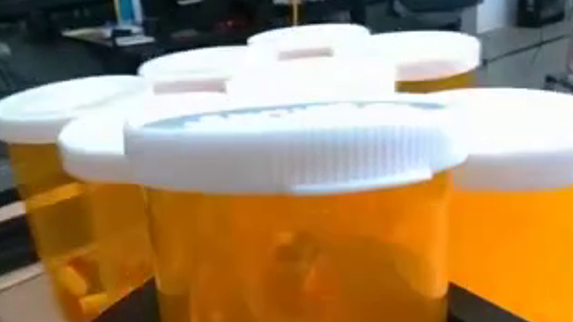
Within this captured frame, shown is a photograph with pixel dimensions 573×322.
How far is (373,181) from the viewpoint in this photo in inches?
2.76

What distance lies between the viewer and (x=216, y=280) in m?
0.074

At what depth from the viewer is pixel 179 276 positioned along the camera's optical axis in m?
0.076

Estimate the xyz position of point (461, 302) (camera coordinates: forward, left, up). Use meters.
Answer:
(0.089, -0.026, -0.021)

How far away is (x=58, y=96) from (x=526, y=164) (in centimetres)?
12.4

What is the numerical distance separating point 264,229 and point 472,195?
1.85 inches

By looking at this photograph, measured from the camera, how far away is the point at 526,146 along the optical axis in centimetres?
10.1

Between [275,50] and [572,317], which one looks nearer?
[572,317]

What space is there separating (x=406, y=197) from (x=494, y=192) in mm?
37

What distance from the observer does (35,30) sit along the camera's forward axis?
3.178 m

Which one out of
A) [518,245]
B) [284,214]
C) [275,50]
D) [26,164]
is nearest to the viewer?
[284,214]

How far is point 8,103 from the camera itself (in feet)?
0.535

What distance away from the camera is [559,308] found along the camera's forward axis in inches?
4.57

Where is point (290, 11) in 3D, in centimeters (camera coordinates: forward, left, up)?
(254.7, -1.1, 62.1)

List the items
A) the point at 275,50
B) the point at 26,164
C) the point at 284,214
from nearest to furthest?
the point at 284,214 < the point at 26,164 < the point at 275,50

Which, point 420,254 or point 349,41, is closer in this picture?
point 420,254

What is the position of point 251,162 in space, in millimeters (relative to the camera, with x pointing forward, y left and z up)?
(69, 4, 0)

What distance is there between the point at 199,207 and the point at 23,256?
0.495 metres

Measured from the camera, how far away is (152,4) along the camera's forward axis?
221.0 cm

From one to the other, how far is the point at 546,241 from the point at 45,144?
11.5cm

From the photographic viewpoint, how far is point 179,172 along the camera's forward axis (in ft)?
0.234

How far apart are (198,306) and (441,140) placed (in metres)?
0.036

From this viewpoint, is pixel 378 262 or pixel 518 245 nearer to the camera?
pixel 378 262
